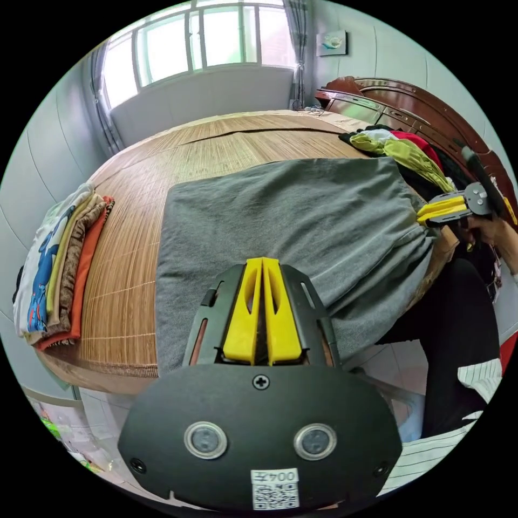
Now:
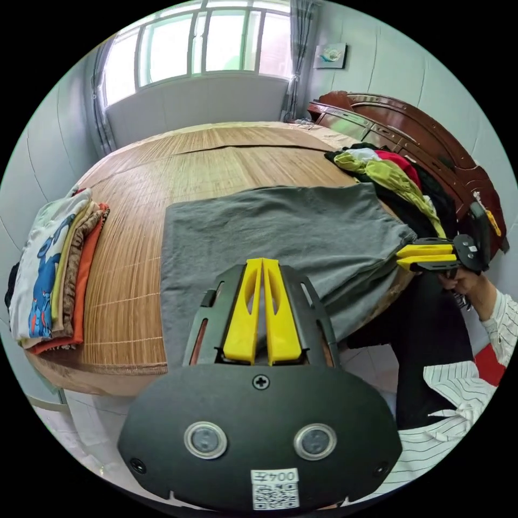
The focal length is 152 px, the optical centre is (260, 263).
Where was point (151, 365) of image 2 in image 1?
[143, 365]
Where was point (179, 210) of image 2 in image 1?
[182, 190]
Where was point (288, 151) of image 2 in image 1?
[300, 133]
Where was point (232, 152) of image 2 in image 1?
[240, 137]
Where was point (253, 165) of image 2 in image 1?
[264, 146]
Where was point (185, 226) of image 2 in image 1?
[187, 206]
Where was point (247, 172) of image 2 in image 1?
[258, 152]
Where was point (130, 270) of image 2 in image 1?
[128, 257]
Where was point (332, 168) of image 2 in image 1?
[348, 149]
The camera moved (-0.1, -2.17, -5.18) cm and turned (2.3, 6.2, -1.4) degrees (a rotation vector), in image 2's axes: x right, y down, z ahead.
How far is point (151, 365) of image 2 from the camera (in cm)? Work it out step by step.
In image 1: (143, 365)
Lens distortion: too large to triangulate
Estimated depth ≈ 16.2 cm
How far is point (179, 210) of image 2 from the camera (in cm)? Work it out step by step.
In image 1: (182, 190)
Lens distortion: too large to triangulate
Estimated depth ≈ 30.4 cm
